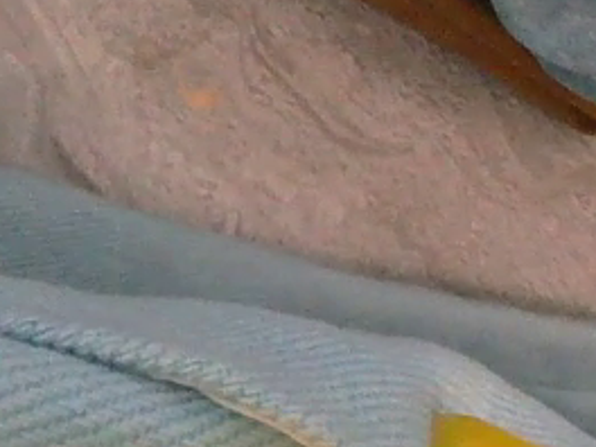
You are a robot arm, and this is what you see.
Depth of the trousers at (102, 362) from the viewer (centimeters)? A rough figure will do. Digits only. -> 8
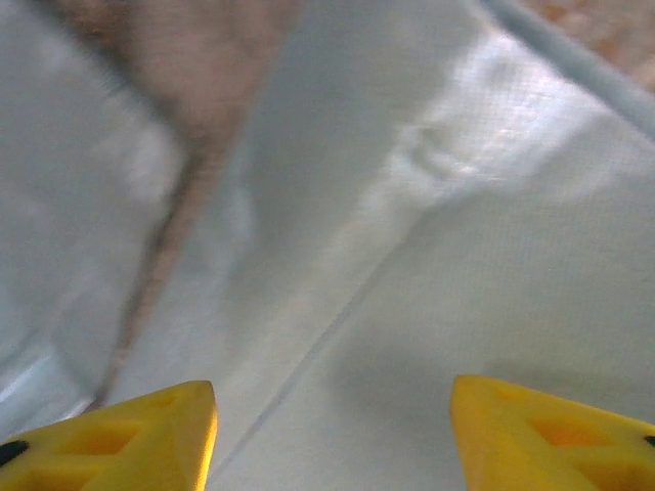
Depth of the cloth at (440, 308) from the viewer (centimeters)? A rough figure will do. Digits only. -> 10
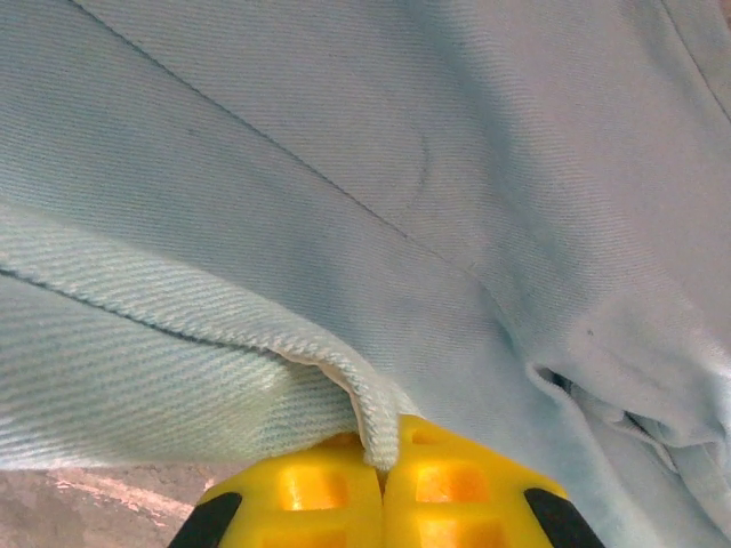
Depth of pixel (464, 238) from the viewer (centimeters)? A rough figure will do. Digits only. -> 20
